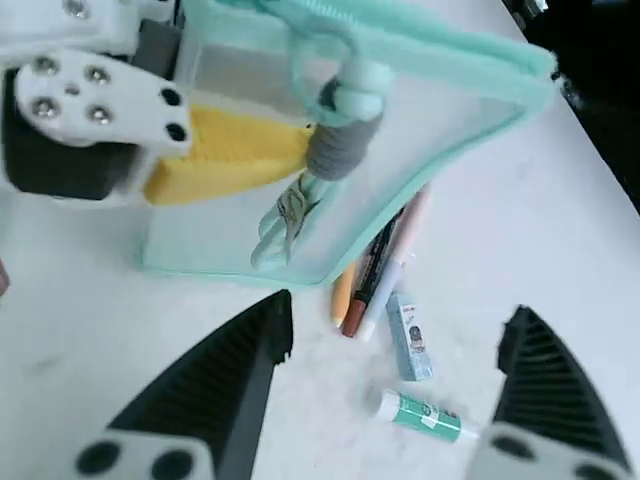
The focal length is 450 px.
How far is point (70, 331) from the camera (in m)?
0.26
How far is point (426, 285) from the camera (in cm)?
34.3
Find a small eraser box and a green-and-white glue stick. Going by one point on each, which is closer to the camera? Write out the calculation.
Small eraser box: pixel (409, 325), depth ≈ 32.1 cm
Green-and-white glue stick: pixel (419, 416), depth ≈ 29.1 cm
Depths: 29.1 < 32.1
Closer: green-and-white glue stick
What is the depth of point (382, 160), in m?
0.19
